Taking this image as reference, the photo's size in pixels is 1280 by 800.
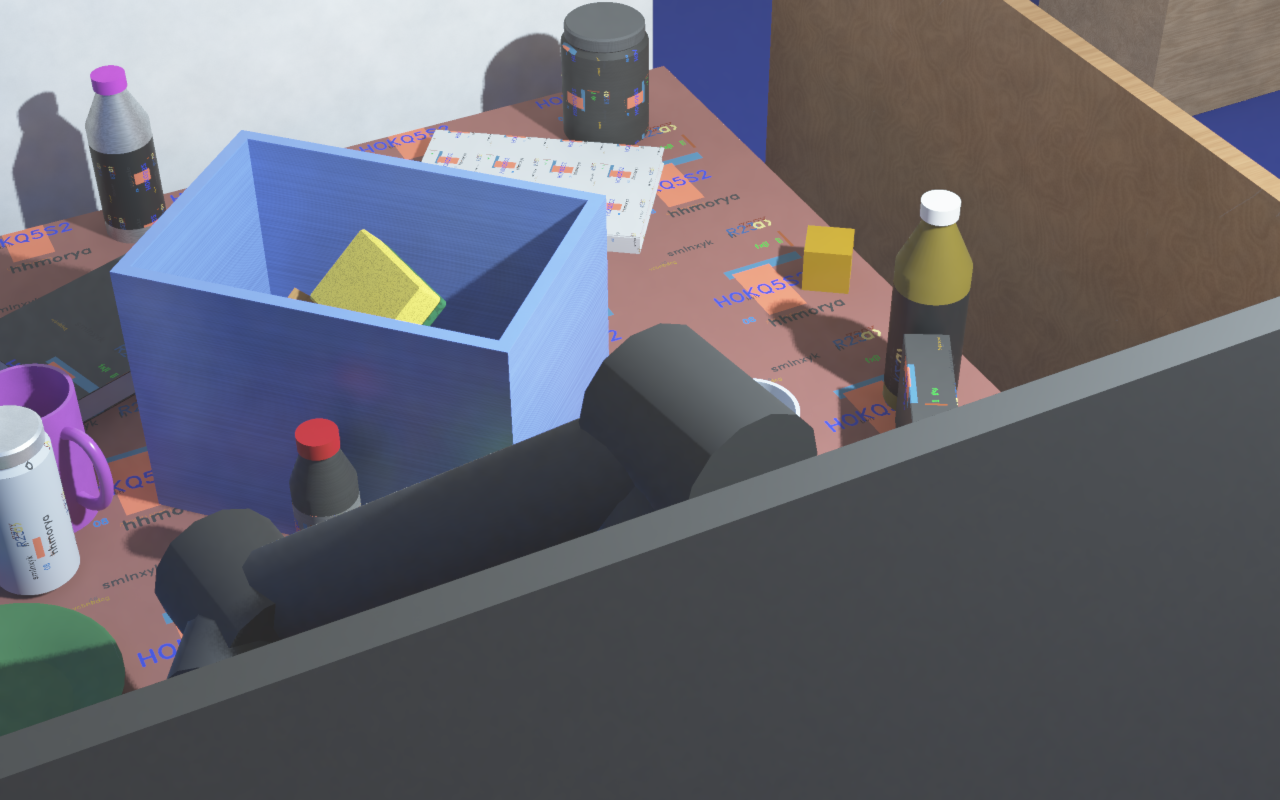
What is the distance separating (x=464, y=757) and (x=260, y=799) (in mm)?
88

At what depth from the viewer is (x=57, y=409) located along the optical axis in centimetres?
142.9

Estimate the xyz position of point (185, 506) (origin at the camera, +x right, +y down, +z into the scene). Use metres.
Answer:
(-0.349, 0.082, 1.508)

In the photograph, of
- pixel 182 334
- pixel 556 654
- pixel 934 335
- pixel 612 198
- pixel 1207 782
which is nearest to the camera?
pixel 556 654

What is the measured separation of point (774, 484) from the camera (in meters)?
0.825

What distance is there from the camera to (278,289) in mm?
1602

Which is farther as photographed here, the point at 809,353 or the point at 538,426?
the point at 809,353

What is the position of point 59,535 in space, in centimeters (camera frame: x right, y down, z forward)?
(-41.9, 9.8, 141.7)

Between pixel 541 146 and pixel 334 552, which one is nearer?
pixel 334 552

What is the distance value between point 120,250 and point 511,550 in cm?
83.4

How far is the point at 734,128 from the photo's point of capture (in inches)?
127.06

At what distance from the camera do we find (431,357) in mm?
1329

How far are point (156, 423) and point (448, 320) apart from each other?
24.5 centimetres

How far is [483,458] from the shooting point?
3.616ft

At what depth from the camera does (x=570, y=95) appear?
188.3 centimetres

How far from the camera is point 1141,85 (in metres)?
1.578

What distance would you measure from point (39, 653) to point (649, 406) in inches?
23.53
